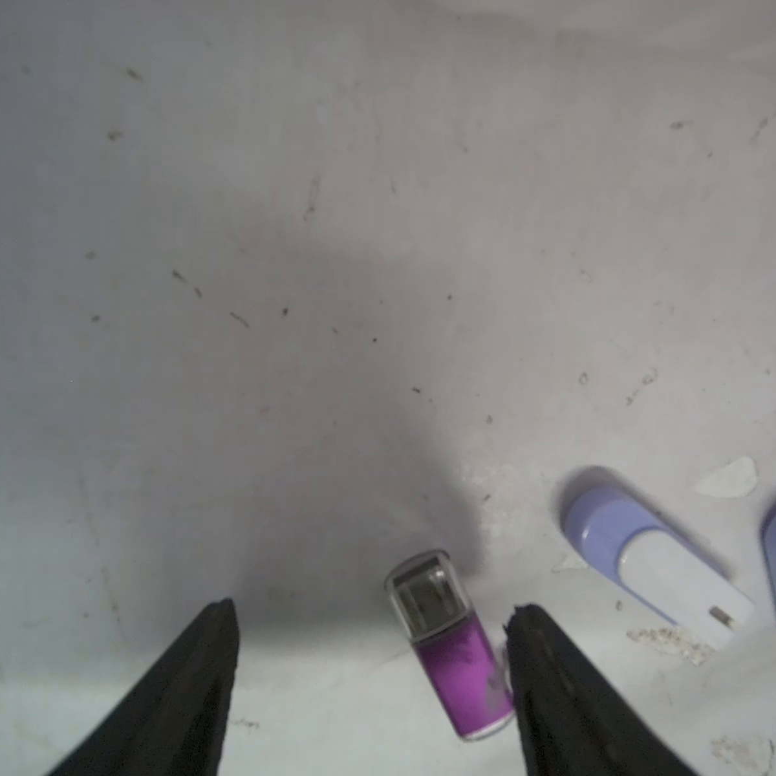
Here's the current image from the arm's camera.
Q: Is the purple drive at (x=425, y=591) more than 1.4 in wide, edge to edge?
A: Nope.
